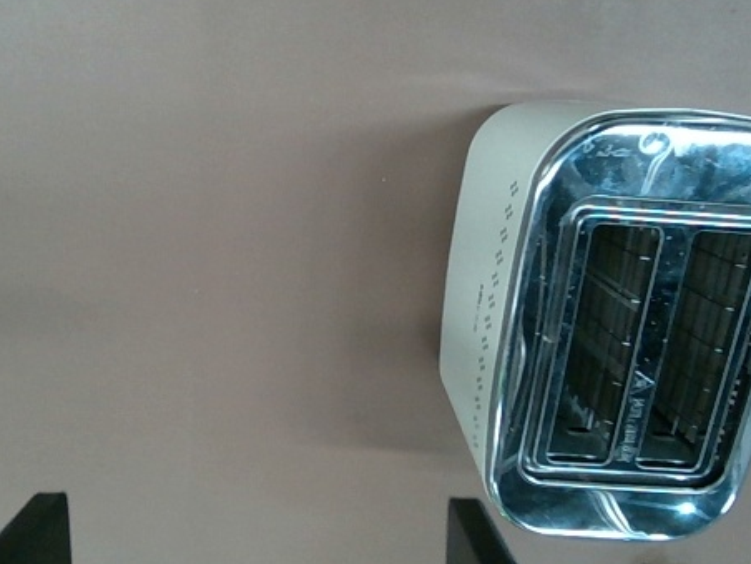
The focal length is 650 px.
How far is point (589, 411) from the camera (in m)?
0.388
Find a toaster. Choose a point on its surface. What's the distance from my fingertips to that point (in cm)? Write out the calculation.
Where the fingertips would meet: at (264, 511), depth ≈ 16.4 cm
Toaster: at (632, 248), depth ≈ 35.0 cm
Ahead = object depth - fingertip depth = 35.0 - 16.4 = 18.6 cm
Right of the fingertips ≈ 18.9 cm
Down from the fingertips ≈ -7.5 cm
Straight-line distance = sqrt(ahead^2 + right^2 + down^2) = sqrt(18.6^2 + 18.9^2 + (-7.5)^2) = 27.6 cm
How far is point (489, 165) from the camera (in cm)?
40.9
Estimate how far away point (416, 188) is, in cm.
49.8
